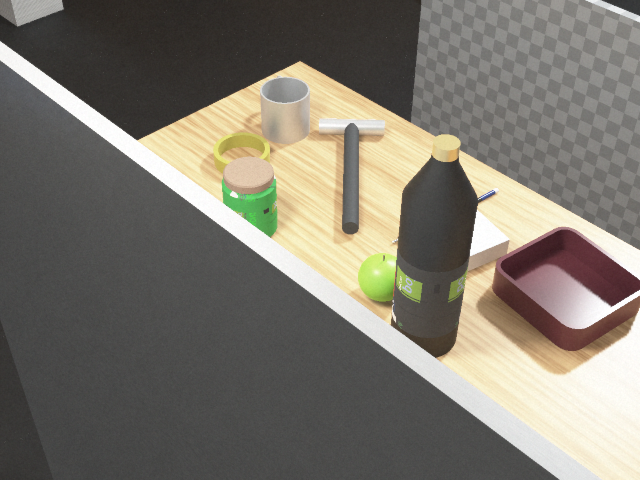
Q: What's the camera depth reading for the mug @ (285, 116)?
A: 1.48 m
Q: Is the distance from the camera to the bottle @ (434, 249) smaller than the distance from the camera to the spot at pixel (482, 156)?
A: yes
Q: Estimate how far from the lens the jar @ (252, 192) is.
A: 1.27 m
Q: Please determine whether the spot at pixel (470, 232) is closer to the camera than the tray @ (567, 287).
A: yes
Q: Under 7 m from the camera, the spot at pixel (241, 37)?
A: yes
